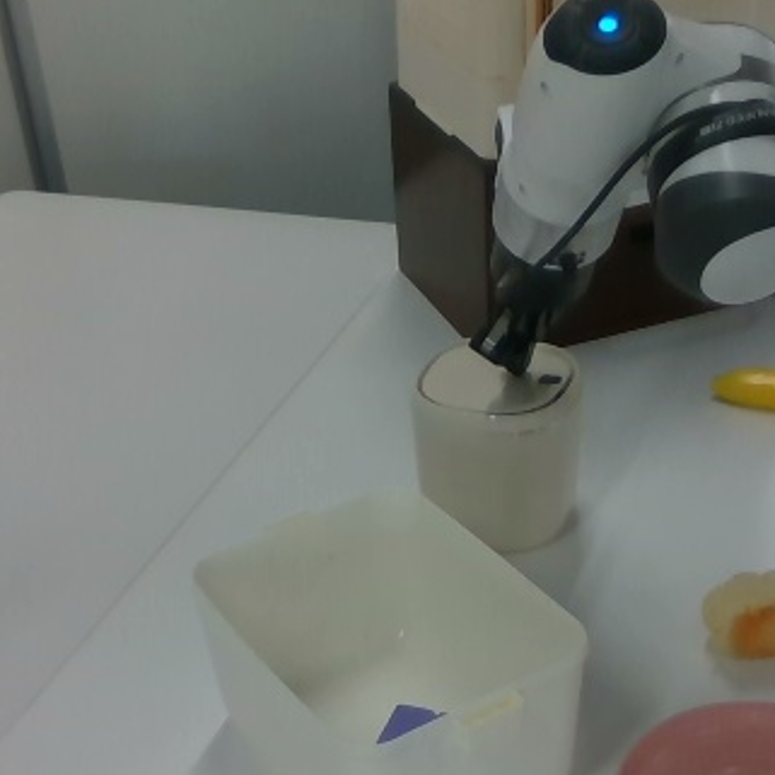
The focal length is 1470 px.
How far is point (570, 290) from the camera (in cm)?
104.9
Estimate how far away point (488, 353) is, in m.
1.090
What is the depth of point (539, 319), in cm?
109.2
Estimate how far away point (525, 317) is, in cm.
108.2
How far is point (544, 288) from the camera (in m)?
1.038
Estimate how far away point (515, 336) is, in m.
1.146
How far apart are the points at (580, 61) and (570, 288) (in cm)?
20.8
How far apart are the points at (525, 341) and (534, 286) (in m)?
0.095
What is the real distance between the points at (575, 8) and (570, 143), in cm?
7.8
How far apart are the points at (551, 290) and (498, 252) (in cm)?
4.7
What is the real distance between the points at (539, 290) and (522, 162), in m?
0.118
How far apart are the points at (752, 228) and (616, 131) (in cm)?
10.2
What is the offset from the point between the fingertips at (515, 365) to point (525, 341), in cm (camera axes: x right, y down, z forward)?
0.2, -1.0, -6.4
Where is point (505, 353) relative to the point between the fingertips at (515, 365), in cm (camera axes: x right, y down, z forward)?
-1.6, 0.4, -9.8
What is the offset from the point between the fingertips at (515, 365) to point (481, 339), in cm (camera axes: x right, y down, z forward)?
-3.4, -0.6, -10.1
